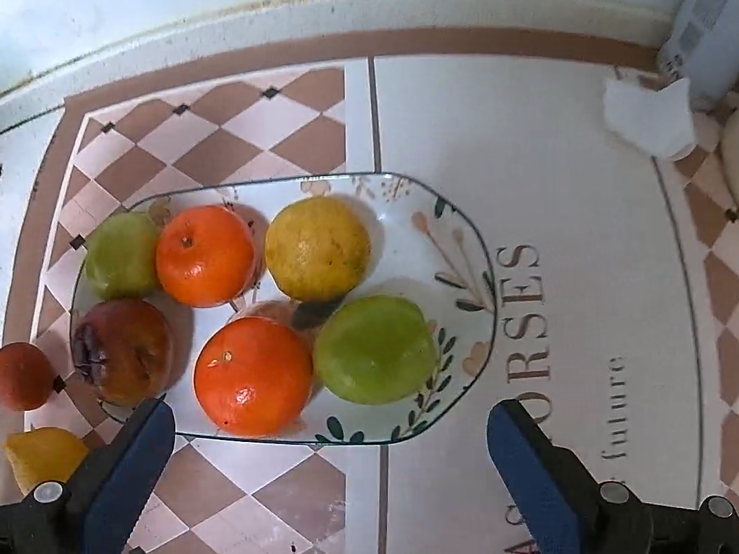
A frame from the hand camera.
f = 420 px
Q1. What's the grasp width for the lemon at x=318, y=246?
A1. 2.2 inches.

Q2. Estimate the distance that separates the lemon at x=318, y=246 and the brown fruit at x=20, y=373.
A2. 9.1 inches.

